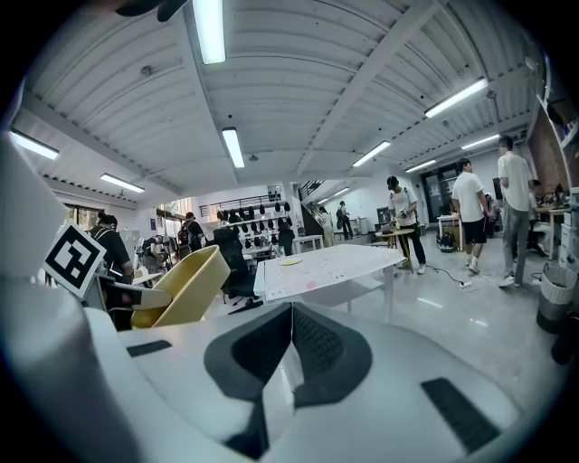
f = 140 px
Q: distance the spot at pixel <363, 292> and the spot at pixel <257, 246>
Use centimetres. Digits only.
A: 328
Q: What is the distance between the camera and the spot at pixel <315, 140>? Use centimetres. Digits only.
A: 267
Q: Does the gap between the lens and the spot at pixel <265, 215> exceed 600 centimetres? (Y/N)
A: N.
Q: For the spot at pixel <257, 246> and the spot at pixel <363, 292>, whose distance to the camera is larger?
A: spot at pixel <257, 246>
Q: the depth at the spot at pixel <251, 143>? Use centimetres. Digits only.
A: 251
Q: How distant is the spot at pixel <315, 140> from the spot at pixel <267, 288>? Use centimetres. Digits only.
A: 320
